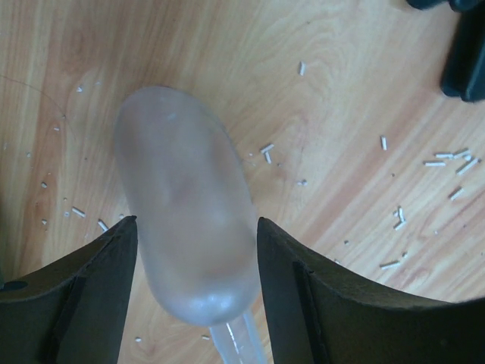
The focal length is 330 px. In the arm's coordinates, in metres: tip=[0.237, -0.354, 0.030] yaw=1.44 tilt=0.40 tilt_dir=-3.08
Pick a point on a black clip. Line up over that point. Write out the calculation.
Black clip: pixel (480, 60)
Where the gripper would land: (197, 217)
Offset right in the image ≈ 0.100 m
Offset up in the image ≈ 0.072 m
Image right, in the arm's axes = (cos(yaw), sin(yaw)) = (cos(1.44), sin(1.44)) = (0.130, 0.991)
Image up, in the arm's axes = (-sin(yaw), cos(yaw)) = (-0.991, 0.130)
Move = offset right * image right + offset up * image up = 0.100 * (0.130, 0.991) + 0.072 * (-0.991, 0.130) = (-0.058, 0.108) m
Goal = tip + move = (0.237, -0.354) + (-0.058, 0.108) = (0.179, -0.246) m
Distance to move = sqrt((-0.058)^2 + 0.108^2) = 0.123 m
Lined up before the move (within 0.02 m)? 0.123 >= 0.02, so no
